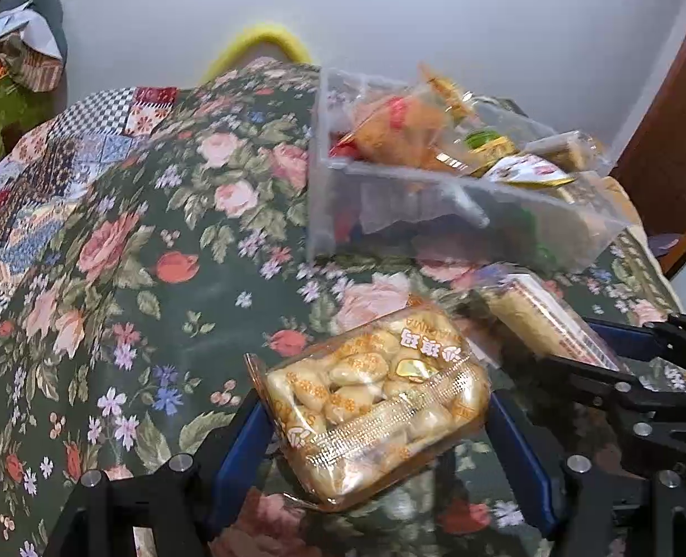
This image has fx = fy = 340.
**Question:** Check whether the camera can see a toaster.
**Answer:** no

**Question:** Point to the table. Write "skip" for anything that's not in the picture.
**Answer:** x=158, y=279

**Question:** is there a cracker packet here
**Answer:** yes

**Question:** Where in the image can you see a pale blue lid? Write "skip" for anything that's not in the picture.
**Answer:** skip

